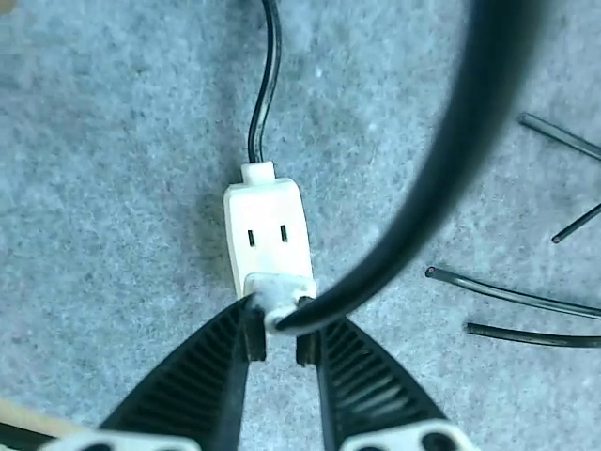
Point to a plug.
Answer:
[277, 298]

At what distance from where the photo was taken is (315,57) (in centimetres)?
16.0

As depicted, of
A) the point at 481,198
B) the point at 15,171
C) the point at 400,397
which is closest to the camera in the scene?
the point at 400,397

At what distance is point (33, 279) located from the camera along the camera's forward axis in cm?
15.7

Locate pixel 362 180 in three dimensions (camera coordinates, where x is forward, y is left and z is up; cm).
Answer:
(17.4, -2.1, 1.9)

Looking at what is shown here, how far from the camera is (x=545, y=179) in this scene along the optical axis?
7.60 inches

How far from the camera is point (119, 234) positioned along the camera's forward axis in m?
0.159

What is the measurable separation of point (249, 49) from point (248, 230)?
0.216 feet

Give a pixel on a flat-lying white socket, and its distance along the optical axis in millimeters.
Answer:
(264, 230), 153 millimeters

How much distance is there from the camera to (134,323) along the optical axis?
168 mm

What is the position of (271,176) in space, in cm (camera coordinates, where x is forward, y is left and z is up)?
(15.9, 1.5, 1.9)

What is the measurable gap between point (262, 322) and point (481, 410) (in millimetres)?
157

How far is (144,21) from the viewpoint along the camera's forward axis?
0.145m

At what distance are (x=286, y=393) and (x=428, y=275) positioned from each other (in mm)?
82

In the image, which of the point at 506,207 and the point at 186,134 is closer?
the point at 186,134

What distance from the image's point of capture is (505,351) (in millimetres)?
211

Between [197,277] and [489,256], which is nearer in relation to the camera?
[197,277]

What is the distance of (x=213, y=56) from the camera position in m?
0.152
